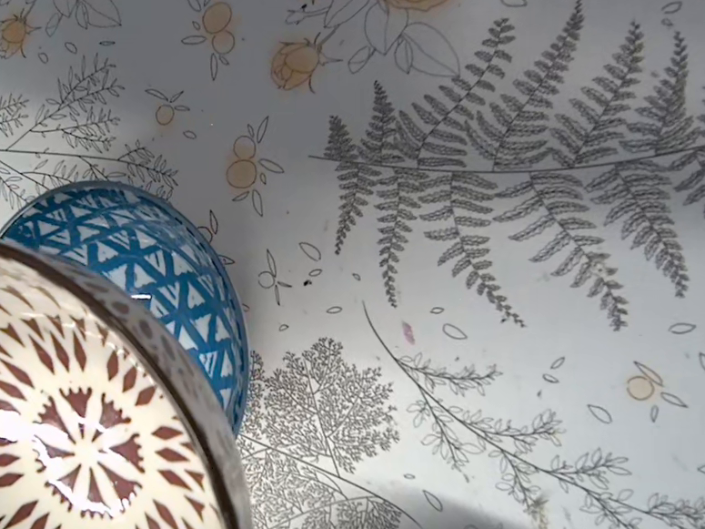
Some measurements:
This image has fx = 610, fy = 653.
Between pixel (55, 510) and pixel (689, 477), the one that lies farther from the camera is pixel (689, 477).
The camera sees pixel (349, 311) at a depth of 10 inches.
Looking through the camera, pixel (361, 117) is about 10 inches away.
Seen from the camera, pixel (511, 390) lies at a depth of 9 inches.
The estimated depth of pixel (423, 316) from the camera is 10 inches.
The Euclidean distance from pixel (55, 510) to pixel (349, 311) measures 5 inches.
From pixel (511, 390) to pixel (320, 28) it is 6 inches.
